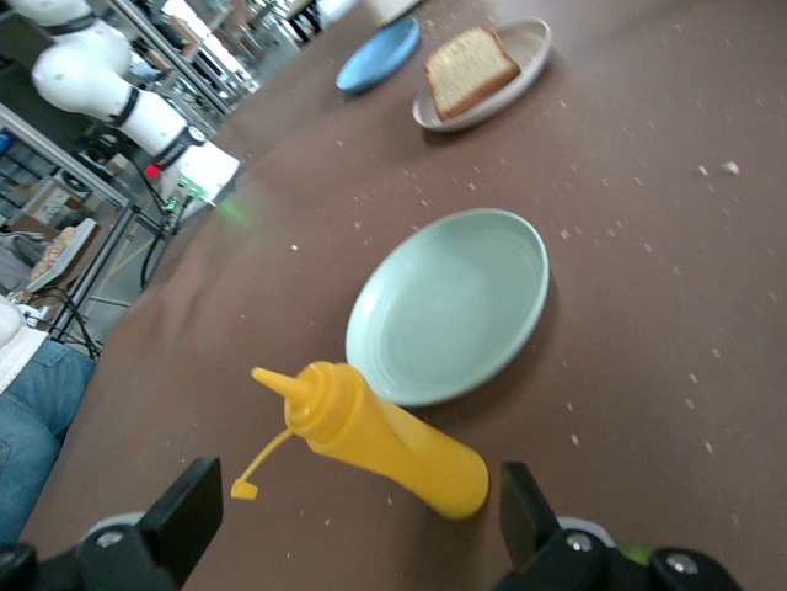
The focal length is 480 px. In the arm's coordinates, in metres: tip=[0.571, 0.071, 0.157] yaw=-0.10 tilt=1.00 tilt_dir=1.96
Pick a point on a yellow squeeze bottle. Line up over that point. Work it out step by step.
Yellow squeeze bottle: pixel (335, 411)
Going straight down, the gripper lands at: (550, 558)
Offset right in the picture ~ -0.042 m
Offset up in the picture ~ 0.047 m
Picture right, in the arm's axes = (cos(yaw), sin(yaw)) = (cos(-0.10), sin(-0.10)) = (0.995, -0.100)
Picture up, in the arm's axes = (-sin(yaw), cos(yaw)) = (0.100, 0.995)
Move = offset right * picture right + offset up * picture up = -0.042 * (0.995, -0.100) + 0.047 * (0.100, 0.995) = (-0.037, 0.051) m
Goal = tip + move = (0.571, 0.071) + (-0.037, 0.051) = (0.534, 0.122) m
Distance to move = sqrt((-0.037)**2 + 0.051**2) = 0.063 m
Already lined up (within 0.02 m)? 0.063 >= 0.02, so no
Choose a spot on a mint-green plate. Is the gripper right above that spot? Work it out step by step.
Mint-green plate: pixel (446, 310)
Going straight down, the gripper lands at: (550, 558)
Offset right in the picture ~ -0.050 m
Offset up in the picture ~ 0.206 m
Picture right, in the arm's axes = (cos(yaw), sin(yaw)) = (cos(-0.10), sin(-0.10)) = (0.995, -0.100)
Picture up, in the arm's axes = (-sin(yaw), cos(yaw)) = (0.100, 0.995)
Move = offset right * picture right + offset up * picture up = -0.050 * (0.995, -0.100) + 0.206 * (0.100, 0.995) = (-0.029, 0.210) m
Goal = tip + move = (0.571, 0.071) + (-0.029, 0.210) = (0.542, 0.281) m
Distance to move = sqrt((-0.029)**2 + 0.210**2) = 0.212 m
Lined up (within 0.02 m)? 0.212 >= 0.02, so no
